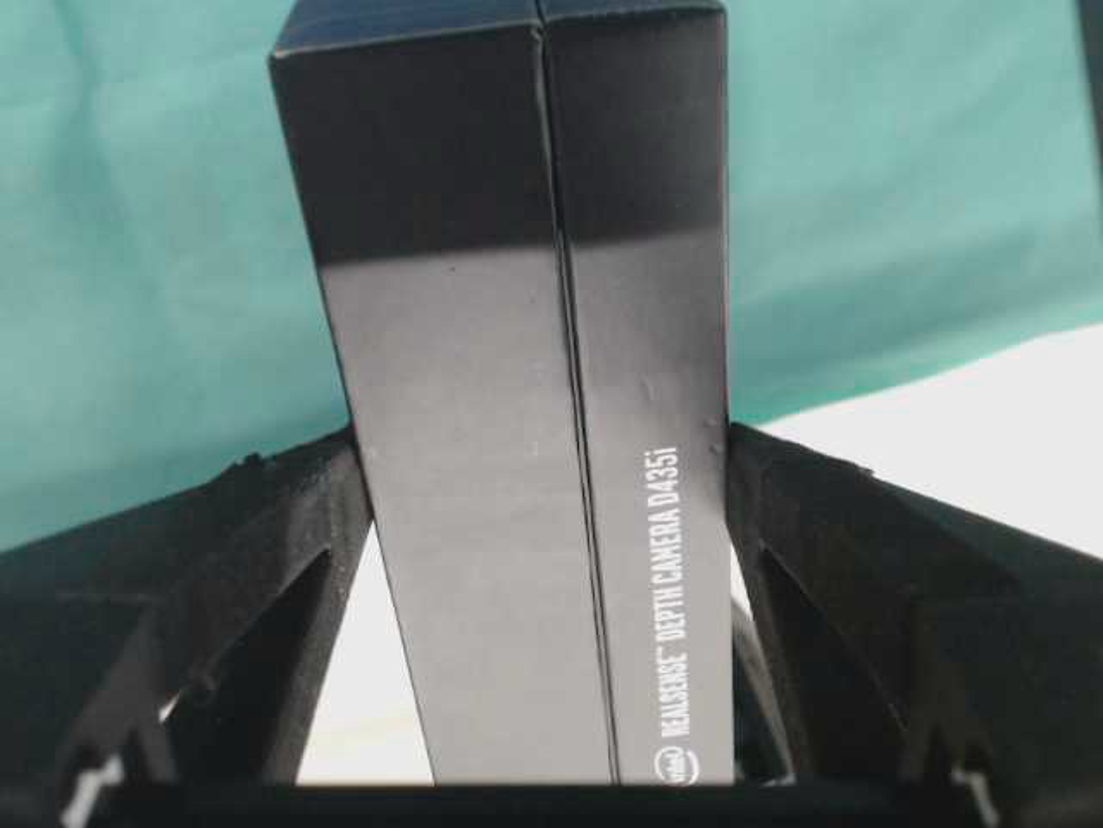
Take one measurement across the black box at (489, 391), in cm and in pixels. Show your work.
Physical span ≈ 5.0 cm
Edges: (348, 393), (722, 390)
Apparent span = √((722 − 348)² + (393 − 390)²) = 374 px
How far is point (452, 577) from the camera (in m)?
0.161
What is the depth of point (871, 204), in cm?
53.7
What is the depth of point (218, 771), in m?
0.123
